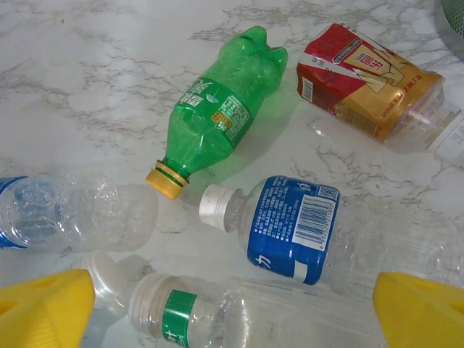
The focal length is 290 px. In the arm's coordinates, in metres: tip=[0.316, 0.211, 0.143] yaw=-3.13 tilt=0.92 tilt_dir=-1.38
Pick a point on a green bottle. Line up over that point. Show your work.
Green bottle: pixel (217, 116)
Going straight down, the gripper lands at: (274, 305)
Offset right in the picture ≈ -0.029 m
Offset up in the picture ≈ 0.130 m
Picture right, in the arm's axes = (cos(yaw), sin(yaw)) = (cos(-3.13), sin(-3.13)) = (-1.000, -0.012)
Picture up, in the arm's axes = (-sin(yaw), cos(yaw)) = (0.012, -1.000)
Move = offset right × picture right + offset up × picture up = -0.029 × (-1.000, -0.012) + 0.130 × (0.012, -1.000) = (0.031, -0.130) m
Goal = tip + move = (0.316, 0.211) + (0.031, -0.130) = (0.347, 0.081) m
Length of the move = √(0.031² + (-0.130)²) = 0.134 m
Already lined up (within 0.02 m)? 0.134 ≥ 0.02, so no
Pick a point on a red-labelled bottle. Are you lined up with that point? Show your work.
Red-labelled bottle: pixel (366, 80)
Going straight down, the gripper lands at: (274, 305)
Offset right in the picture ≈ 0.080 m
Offset up in the picture ≈ 0.142 m
Picture right, in the arm's axes = (cos(yaw), sin(yaw)) = (cos(-3.13), sin(-3.13)) = (-1.000, -0.012)
Picture up, in the arm's axes = (-sin(yaw), cos(yaw)) = (0.012, -1.000)
Move = offset right × picture right + offset up × picture up = 0.080 × (-1.000, -0.012) + 0.142 × (0.012, -1.000) = (-0.078, -0.143) m
Goal = tip + move = (0.316, 0.211) + (-0.078, -0.143) = (0.238, 0.068) m
Length of the move = √((-0.078)² + (-0.143)²) = 0.163 m
Lined up (within 0.02 m)? 0.163 ≥ 0.02, so no
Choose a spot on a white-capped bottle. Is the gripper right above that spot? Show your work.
White-capped bottle: pixel (290, 225)
Going straight down, the gripper lands at: (274, 305)
Offset right in the picture ≈ 0.017 m
Offset up in the picture ≈ 0.040 m
Picture right, in the arm's axes = (cos(yaw), sin(yaw)) = (cos(-3.13), sin(-3.13)) = (-1.000, -0.012)
Picture up, in the arm's axes = (-sin(yaw), cos(yaw)) = (0.012, -1.000)
Move = offset right × picture right + offset up × picture up = 0.017 × (-1.000, -0.012) + 0.040 × (0.012, -1.000) = (-0.017, -0.040) m
Goal = tip + move = (0.316, 0.211) + (-0.017, -0.040) = (0.299, 0.171) m
Length of the move = √((-0.017)² + (-0.040)²) = 0.043 m
Lined up (within 0.02 m)? 0.043 ≥ 0.02, so no
